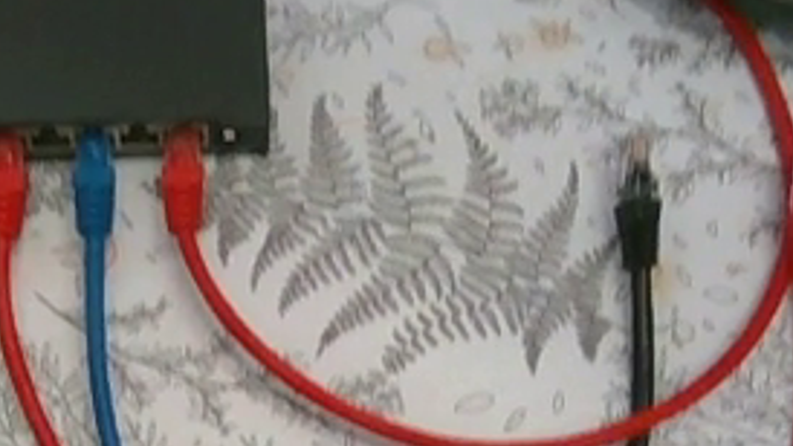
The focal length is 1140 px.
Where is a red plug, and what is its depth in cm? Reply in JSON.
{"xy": [10, 183], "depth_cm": 36.2}
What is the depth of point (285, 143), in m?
0.386
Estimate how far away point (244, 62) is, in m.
0.367
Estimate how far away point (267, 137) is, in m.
0.371
